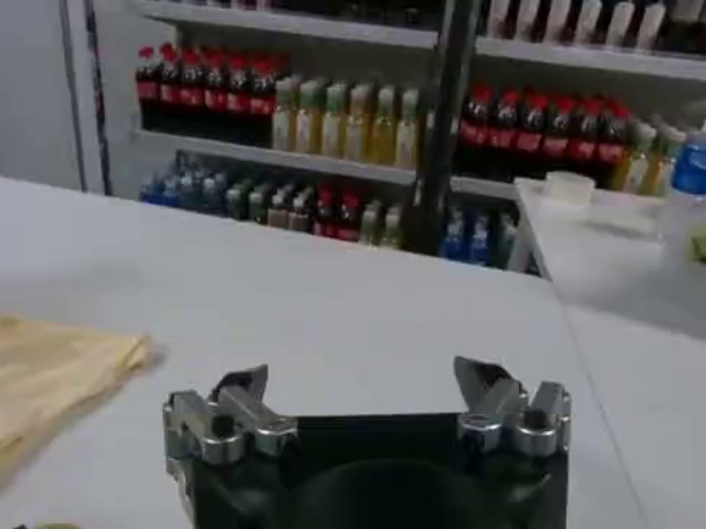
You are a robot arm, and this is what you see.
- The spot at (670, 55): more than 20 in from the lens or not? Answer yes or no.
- yes
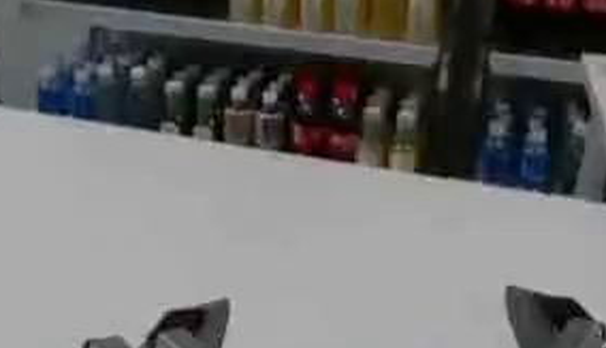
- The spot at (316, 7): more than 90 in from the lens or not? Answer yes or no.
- no
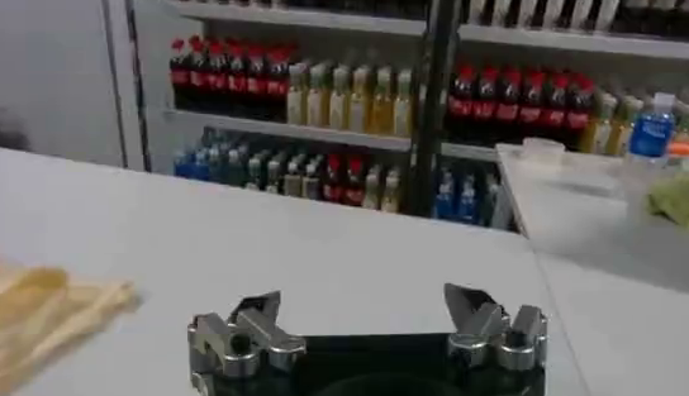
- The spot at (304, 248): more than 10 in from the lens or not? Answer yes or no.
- yes
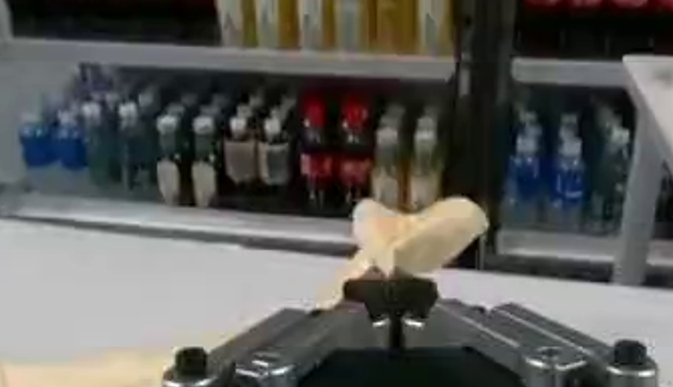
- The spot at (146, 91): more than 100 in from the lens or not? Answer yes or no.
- no
